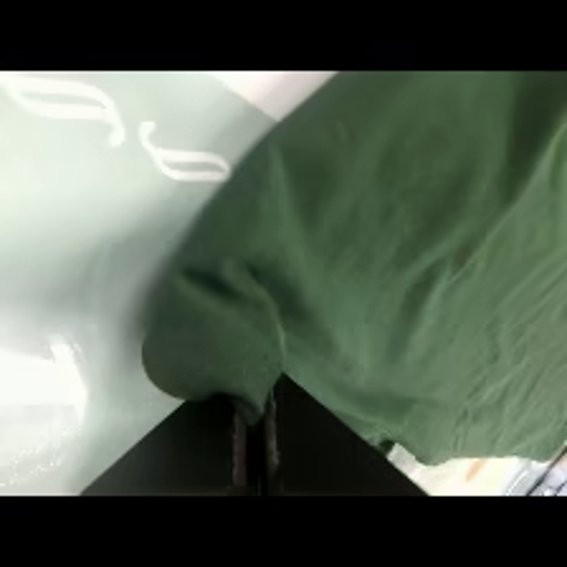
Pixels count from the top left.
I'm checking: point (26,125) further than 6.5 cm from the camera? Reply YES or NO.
YES
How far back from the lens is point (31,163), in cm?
approximately 12 cm
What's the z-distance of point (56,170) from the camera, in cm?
approximately 12 cm
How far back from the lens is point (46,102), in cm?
approximately 12 cm
